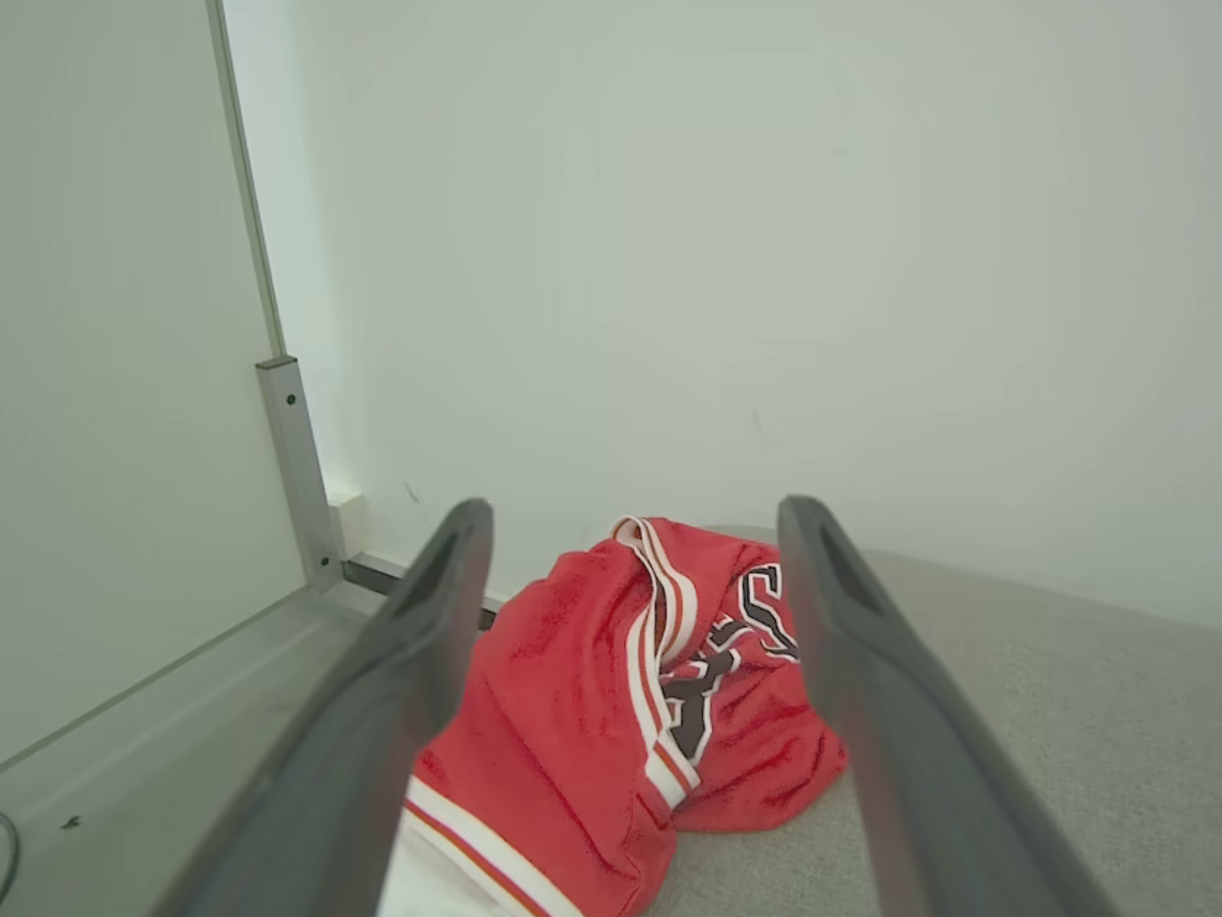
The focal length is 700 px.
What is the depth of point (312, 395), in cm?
93.3
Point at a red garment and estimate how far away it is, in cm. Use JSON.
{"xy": [638, 733], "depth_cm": 27.8}
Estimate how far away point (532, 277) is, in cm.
72.2
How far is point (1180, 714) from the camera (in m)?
0.330
